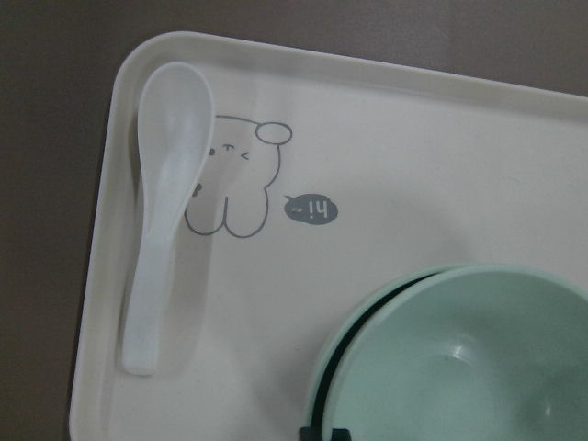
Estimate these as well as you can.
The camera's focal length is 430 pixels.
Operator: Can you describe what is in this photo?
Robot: A light tray with a cartoon animal drawing and a speech bubble sits on a dark surface. A spoon lies along one side of the tray, partly over the drawing. Two bowls, one inside the other, are in the lower right.
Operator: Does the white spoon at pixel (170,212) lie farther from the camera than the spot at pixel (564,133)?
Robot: no
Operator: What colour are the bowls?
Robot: The bowls are pale green.
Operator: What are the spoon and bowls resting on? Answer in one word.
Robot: Tray
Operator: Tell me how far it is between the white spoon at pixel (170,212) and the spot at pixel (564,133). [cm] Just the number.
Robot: 22.7
